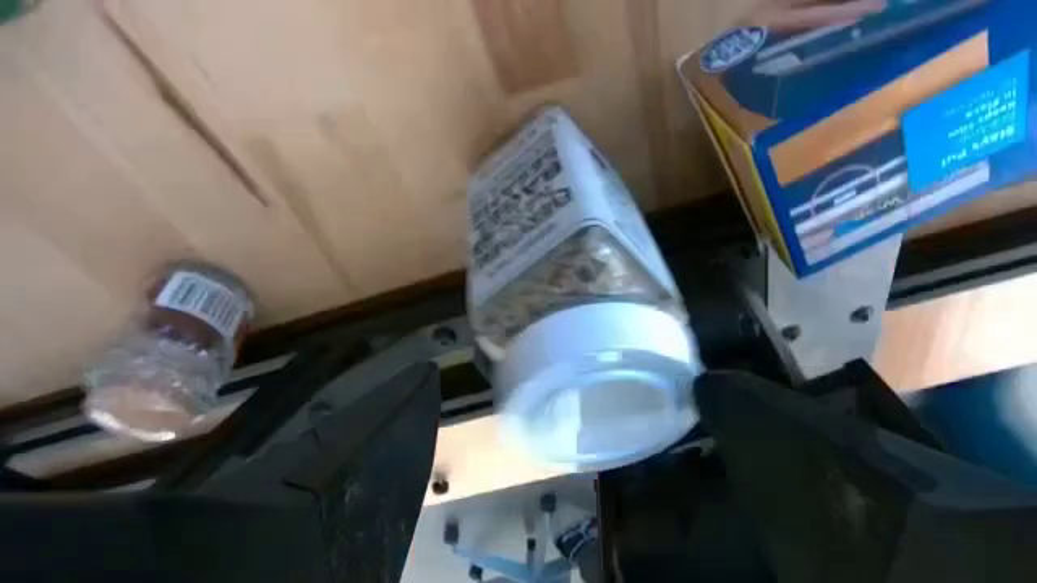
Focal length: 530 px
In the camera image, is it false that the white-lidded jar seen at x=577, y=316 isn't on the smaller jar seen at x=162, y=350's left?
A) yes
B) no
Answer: B
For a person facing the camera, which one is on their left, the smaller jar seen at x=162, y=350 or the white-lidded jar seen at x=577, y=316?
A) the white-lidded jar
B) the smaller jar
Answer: A
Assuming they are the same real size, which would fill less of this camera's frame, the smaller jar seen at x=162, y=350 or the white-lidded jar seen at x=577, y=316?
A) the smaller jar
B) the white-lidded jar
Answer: A
